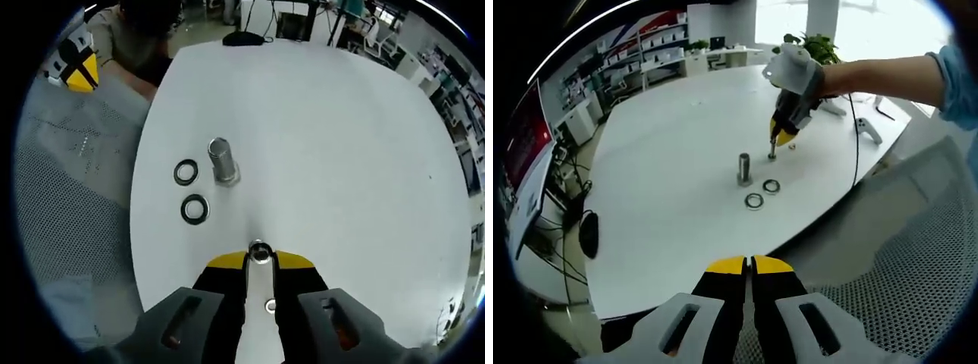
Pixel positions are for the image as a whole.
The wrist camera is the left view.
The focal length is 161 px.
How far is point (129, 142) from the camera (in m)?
0.209
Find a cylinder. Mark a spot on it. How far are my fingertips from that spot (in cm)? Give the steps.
Where the fingertips would meet: at (267, 248), depth ≈ 12.8 cm
Cylinder: at (222, 161), depth ≈ 13.0 cm
Forward = object depth − fingertip depth = 13.0 − 12.8 = 0.2 cm
Right of the fingertips ≈ -3.8 cm
Down from the fingertips ≈ -7.3 cm
Straight-line distance = √(forward² + right² + down²) = √(0.2² + (-3.8)² + (-7.3)²) = 8.2 cm
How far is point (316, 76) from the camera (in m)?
0.269
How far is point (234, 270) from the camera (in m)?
0.081
